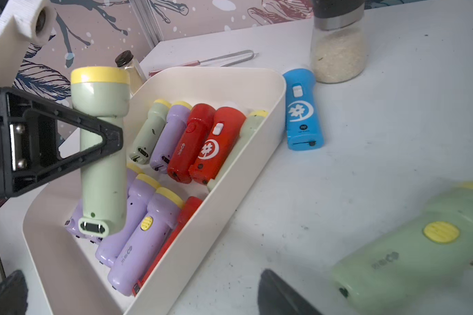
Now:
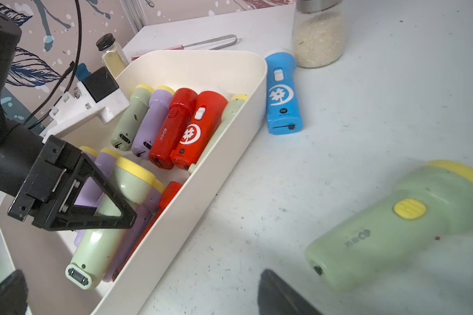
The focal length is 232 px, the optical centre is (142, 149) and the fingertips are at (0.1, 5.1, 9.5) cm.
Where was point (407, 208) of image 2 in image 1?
[438, 231]
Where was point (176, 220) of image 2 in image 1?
[195, 235]
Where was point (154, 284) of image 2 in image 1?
[174, 299]
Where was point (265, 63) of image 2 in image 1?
[283, 79]
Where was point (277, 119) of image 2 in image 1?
[297, 136]
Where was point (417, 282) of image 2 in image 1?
[452, 309]
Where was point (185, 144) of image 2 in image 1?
[203, 159]
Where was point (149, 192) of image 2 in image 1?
[168, 207]
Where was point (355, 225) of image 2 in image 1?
[383, 246]
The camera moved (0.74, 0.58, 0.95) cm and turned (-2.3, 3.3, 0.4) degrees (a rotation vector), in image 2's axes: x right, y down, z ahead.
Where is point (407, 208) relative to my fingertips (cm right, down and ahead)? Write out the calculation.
Match in image 1: (438, 231)
Lens distortion: small
With the camera's turn undone = (438, 231) rotated by (2.3, -3.3, -0.4) degrees = (402, 214)
Parallax in y = 214 - 208 = 6 px, too small to triangulate
Depth by eye ~ 16.6 cm
Right of the camera ~ 19.0 cm
Down from the camera ~ 3.9 cm
Offset = (right, down, depth) - fingertips = (19.0, 3.9, 16.6) - (0.1, 5.1, 9.5) = (18.9, -1.2, 7.1) cm
Between the fingers? no
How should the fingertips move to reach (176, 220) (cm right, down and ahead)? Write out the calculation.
Match in image 1: (195, 235)
Lens distortion: small
With the camera's turn undone = (195, 235) rotated by (2.3, -3.3, -0.4) degrees = (181, 223)
Parallax in x = 181 - 176 = 5 px, too small to triangulate
Depth by eye ~ 22.6 cm
Right of the camera ~ 3.3 cm
Down from the camera ~ 6.4 cm
Offset = (right, down, depth) - fingertips = (3.3, 6.4, 22.6) - (0.1, 5.1, 9.5) = (3.2, 1.3, 13.1) cm
Between the fingers? no
